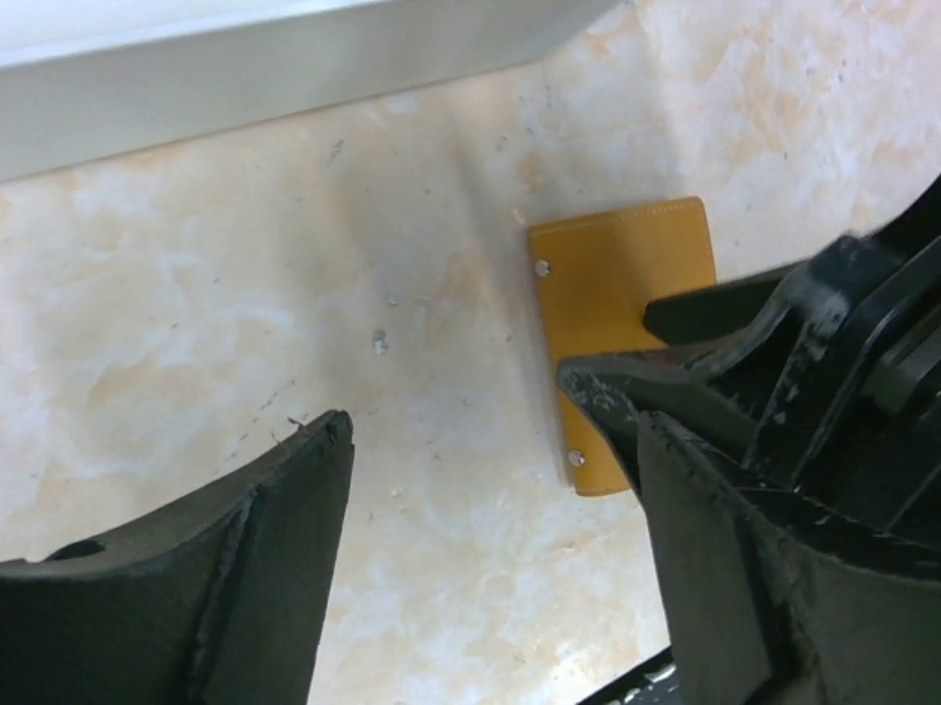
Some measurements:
Along the gripper's pointing direction, the long white tray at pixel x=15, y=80 lies ahead of the fingertips by 0.033m.
From the hand's current position, the long white tray is to the left.
